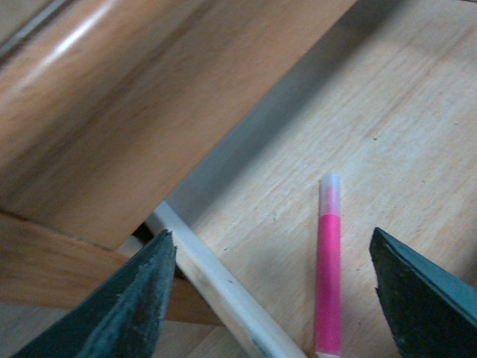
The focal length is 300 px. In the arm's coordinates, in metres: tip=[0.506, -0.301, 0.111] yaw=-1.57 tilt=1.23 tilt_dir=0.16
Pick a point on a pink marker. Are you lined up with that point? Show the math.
Pink marker: pixel (328, 286)
Where the gripper would land if it went straight down: (328, 323)
Error right in the image ≈ 0.004 m
Error up in the image ≈ 0.023 m
Image right, in the arm's axes = (cos(yaw), sin(yaw)) = (cos(-1.57), sin(-1.57)) = (0.001, -1.000)
Image up, in the arm's axes = (-sin(yaw), cos(yaw)) = (1.000, 0.001)
Move = error right × image right + error up × image up = 0.004 × (0.001, -1.000) + 0.023 × (1.000, 0.001) = (0.023, -0.004) m
Target = tip + move = (0.506, -0.301) + (0.023, -0.004) = (0.529, -0.305) m
Distance to move = √(0.023² + (-0.004)²) = 0.023 m
Lined up (within 0.02 m)? 0.023 ≥ 0.02, so no
